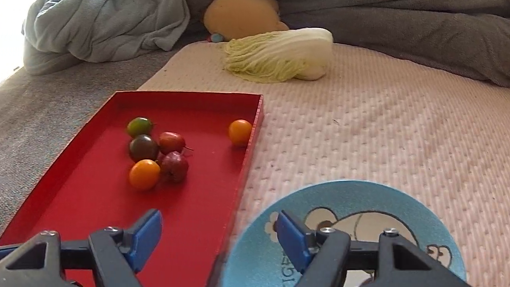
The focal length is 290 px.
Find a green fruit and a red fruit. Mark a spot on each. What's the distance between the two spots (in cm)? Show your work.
Green fruit: at (140, 126), depth ≈ 38.6 cm
Red fruit: at (175, 166), depth ≈ 31.3 cm
Gap in the image plane ≈ 7.7 cm
Depth gap = 38.6 − 31.3 = 7.3 cm
Straight-line distance = √(gap in the image plane² + depth gap²) = √(7.7² + 7.3²) = 10.6 cm
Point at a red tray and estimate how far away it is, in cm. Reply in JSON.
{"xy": [84, 194], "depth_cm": 33.3}
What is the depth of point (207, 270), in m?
0.24
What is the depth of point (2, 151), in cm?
45.7
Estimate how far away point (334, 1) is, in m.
0.53
